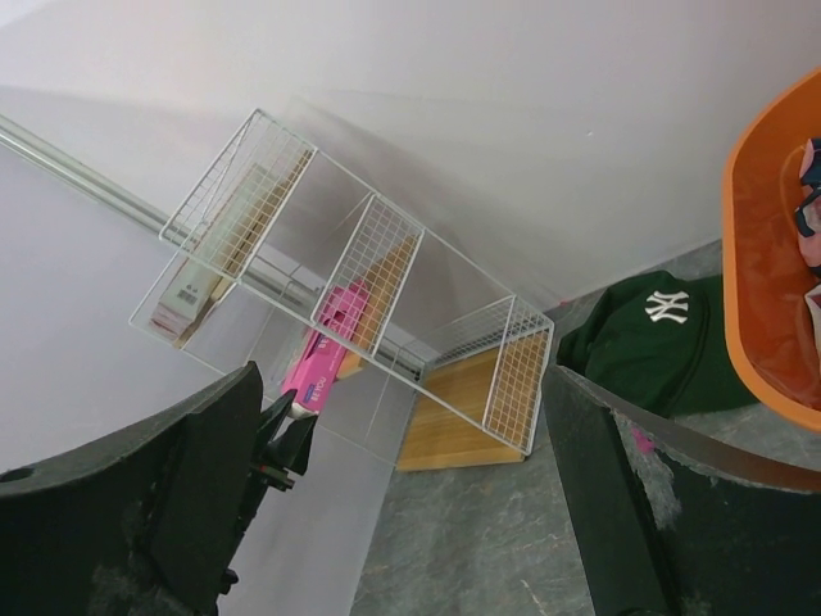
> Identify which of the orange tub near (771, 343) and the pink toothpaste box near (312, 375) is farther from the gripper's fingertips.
the pink toothpaste box
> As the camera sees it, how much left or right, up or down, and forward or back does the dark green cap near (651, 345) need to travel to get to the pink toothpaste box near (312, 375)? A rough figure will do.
left 337 millimeters; down 39 millimeters; forward 90 millimeters
